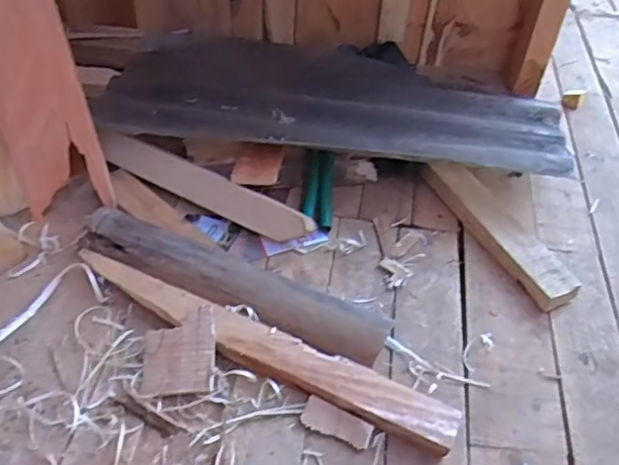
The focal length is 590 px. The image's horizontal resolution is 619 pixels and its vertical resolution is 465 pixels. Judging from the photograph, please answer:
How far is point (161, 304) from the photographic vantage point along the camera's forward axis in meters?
0.727

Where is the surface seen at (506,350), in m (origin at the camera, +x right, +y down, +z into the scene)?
(0.244, 0.146, 0.726)

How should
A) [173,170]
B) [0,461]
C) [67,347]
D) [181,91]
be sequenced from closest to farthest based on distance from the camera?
[0,461] → [67,347] → [173,170] → [181,91]

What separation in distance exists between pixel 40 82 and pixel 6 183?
17.0 centimetres

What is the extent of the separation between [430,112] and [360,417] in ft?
1.729

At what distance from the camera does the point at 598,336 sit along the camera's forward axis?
750 mm

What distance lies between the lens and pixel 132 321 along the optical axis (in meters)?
0.748

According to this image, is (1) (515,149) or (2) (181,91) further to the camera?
(2) (181,91)

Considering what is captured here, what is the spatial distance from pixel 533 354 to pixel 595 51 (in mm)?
879

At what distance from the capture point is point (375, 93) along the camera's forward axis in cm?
100.2

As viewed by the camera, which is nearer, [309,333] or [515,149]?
[309,333]

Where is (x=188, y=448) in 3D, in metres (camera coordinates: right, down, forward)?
(-0.130, 0.232, 0.631)

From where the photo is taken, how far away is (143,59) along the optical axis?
1101 millimetres

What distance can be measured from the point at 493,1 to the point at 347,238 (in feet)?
1.748

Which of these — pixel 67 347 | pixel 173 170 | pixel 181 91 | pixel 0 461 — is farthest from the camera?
pixel 181 91

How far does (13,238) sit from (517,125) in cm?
79.0

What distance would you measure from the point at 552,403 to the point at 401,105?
0.522 m

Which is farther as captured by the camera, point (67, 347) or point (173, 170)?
point (173, 170)

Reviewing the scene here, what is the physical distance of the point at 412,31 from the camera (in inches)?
42.58

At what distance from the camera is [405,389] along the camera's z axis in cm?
66.7

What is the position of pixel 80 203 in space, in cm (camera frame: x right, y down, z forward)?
(-34.4, -4.4, 88.3)

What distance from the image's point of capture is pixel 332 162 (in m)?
0.928

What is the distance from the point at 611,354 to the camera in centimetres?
73.5
